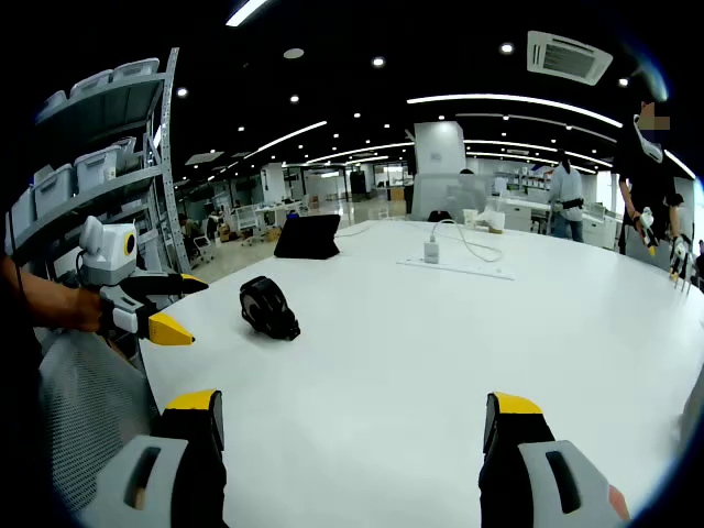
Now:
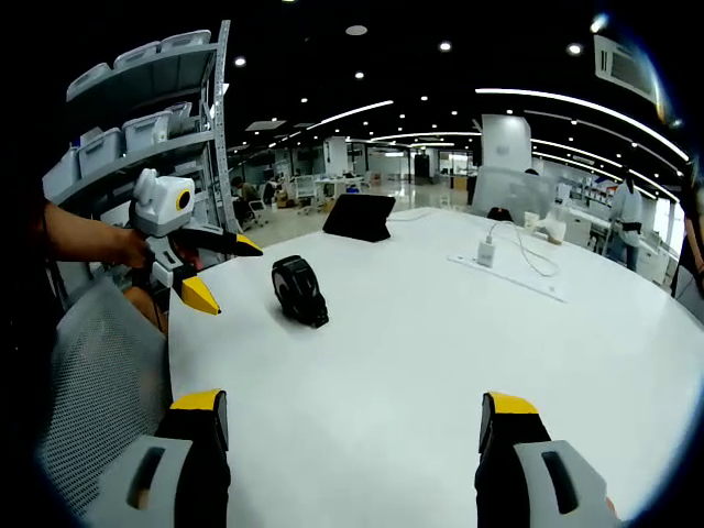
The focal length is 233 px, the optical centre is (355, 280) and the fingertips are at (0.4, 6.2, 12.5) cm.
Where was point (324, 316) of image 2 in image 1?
[296, 328]
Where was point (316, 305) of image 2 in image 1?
[287, 319]
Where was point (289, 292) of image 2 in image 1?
[261, 310]
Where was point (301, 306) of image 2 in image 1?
[273, 322]
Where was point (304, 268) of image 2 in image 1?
[271, 287]
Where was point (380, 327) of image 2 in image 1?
[349, 330]
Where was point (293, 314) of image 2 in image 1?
[266, 331]
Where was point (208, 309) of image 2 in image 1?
[180, 340]
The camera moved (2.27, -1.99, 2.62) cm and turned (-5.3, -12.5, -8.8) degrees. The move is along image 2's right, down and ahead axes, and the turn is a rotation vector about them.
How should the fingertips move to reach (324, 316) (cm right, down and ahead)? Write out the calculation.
Same point in image 1: (296, 328)
Lens distortion: too large to triangulate
Depth ≈ 32.8 cm
Right of the camera = (x - centre x) × depth / focal length = (324 - 355) × 32.8 / 233 = -4.4 cm
Down from the camera = (y - centre y) × depth / focal length = (316 - 280) × 32.8 / 233 = 5.1 cm
From the fingertips = (right, down, depth) - fingertips = (-4.4, 5.1, 32.8) - (0.4, 6.2, 12.5) = (-4.8, -1.1, 20.3) cm
Between the fingers? no
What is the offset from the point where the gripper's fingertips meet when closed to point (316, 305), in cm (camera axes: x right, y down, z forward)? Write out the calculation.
Same point in image 1: (287, 319)
Lens distortion: too large to triangulate
Depth ≈ 32.2 cm
Right of the camera = (x - centre x) × depth / focal length = (316 - 355) × 32.2 / 233 = -5.4 cm
Down from the camera = (y - centre y) × depth / focal length = (305 - 280) × 32.2 / 233 = 3.5 cm
From the fingertips = (right, down, depth) - fingertips = (-5.4, 3.5, 32.2) - (0.4, 6.2, 12.5) = (-5.8, -2.7, 19.7) cm
Between the fingers? no
